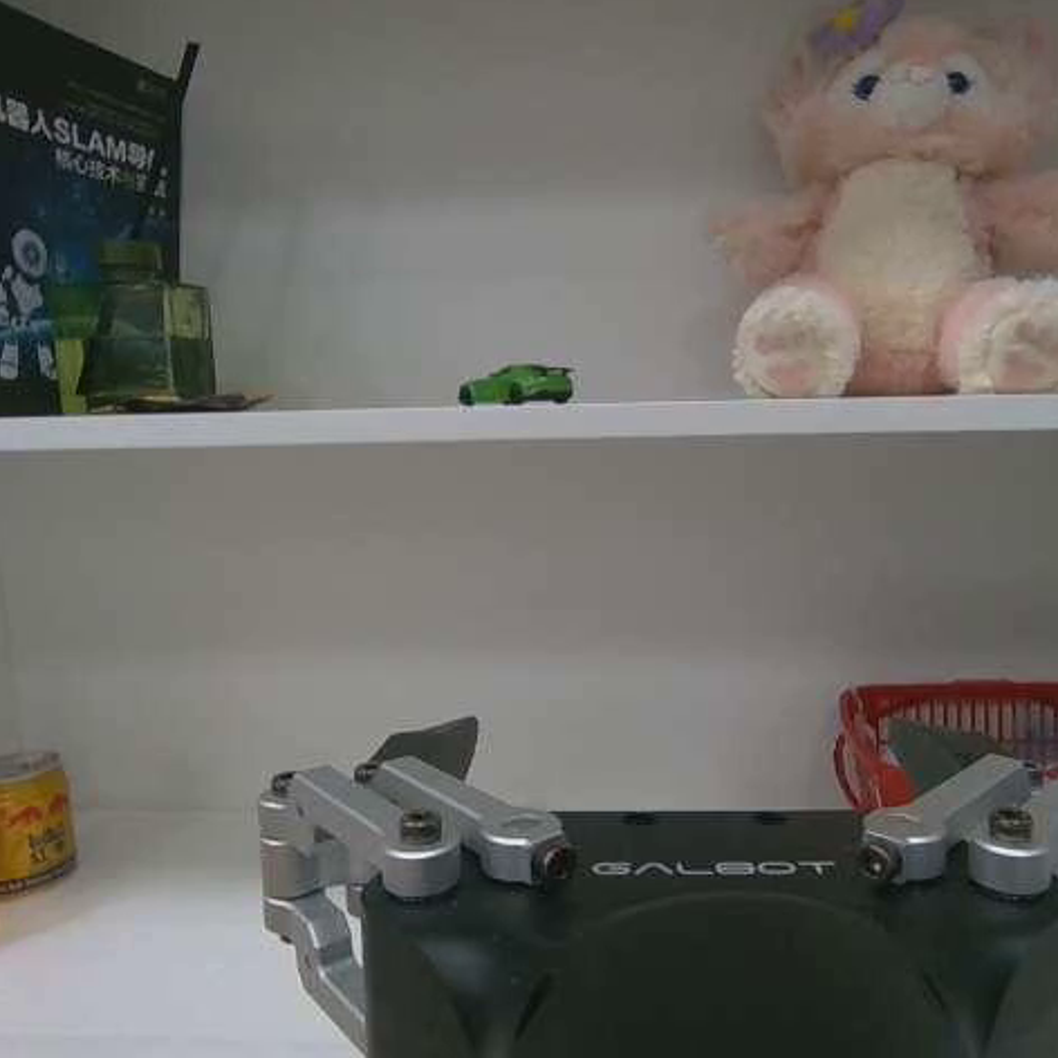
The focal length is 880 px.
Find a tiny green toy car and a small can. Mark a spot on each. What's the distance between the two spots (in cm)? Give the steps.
Tiny green toy car: pixel (518, 384), depth ≈ 51.8 cm
Small can: pixel (25, 805), depth ≈ 62.7 cm
Gap in the image plane ≈ 46.5 cm
Depth gap = 62.7 - 51.8 = 10.9 cm
Straight-line distance = sqrt(gap in the image plane^2 + depth gap^2) = sqrt(46.5^2 + 10.9^2) = 47.8 cm
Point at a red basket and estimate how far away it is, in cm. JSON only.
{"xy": [1043, 722], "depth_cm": 70.1}
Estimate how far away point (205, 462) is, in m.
0.728
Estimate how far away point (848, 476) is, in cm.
69.5
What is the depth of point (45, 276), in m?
0.584
